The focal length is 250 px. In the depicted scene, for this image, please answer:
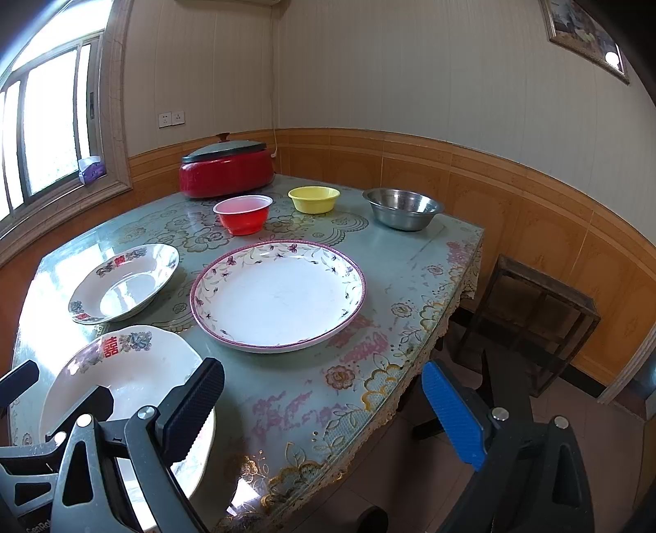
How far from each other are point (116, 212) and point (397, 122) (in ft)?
5.381

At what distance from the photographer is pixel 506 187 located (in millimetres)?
897

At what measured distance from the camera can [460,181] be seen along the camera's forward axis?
1.055 m

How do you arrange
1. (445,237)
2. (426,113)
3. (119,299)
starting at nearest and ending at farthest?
1. (119,299)
2. (445,237)
3. (426,113)

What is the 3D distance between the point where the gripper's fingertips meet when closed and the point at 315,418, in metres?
0.093

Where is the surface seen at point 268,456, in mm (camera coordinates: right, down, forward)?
(-41, 130, 157)

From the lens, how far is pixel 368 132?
4.098ft

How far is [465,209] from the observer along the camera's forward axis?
110.8 centimetres

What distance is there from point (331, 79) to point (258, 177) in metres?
1.079

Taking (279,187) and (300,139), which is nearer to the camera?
(279,187)

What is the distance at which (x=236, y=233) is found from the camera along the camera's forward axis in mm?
456

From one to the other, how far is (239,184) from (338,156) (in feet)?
3.321

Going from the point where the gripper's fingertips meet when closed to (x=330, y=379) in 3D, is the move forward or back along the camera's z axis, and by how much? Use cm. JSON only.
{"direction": "forward", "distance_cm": 9.1}

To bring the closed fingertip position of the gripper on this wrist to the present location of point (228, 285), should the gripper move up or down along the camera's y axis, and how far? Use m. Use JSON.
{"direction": "up", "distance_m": 0.037}

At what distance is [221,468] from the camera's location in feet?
0.473

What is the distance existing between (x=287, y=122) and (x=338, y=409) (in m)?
1.915

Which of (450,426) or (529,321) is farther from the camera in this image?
(529,321)

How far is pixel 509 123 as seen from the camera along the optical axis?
729 millimetres

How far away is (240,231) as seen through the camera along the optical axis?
45.1cm

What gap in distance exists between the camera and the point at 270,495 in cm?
13.0

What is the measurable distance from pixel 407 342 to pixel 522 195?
1.153 m

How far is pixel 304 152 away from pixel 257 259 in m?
1.558

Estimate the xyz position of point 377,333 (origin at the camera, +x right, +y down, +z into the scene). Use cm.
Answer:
(6.0, 5.1, 26.7)

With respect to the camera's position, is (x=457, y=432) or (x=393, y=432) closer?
(x=457, y=432)

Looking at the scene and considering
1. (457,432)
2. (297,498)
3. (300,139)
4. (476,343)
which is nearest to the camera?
(457,432)

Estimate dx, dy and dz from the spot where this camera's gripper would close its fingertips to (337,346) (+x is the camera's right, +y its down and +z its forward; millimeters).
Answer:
(14, 25, 124)

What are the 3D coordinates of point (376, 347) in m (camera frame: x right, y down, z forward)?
(0.056, 0.063, 0.252)
